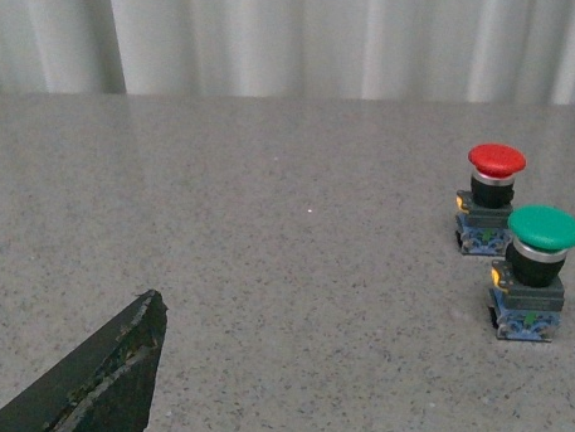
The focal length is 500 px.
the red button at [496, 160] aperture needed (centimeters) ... 4
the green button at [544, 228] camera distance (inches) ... 10
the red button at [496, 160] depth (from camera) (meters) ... 0.34
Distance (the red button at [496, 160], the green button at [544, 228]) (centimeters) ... 8
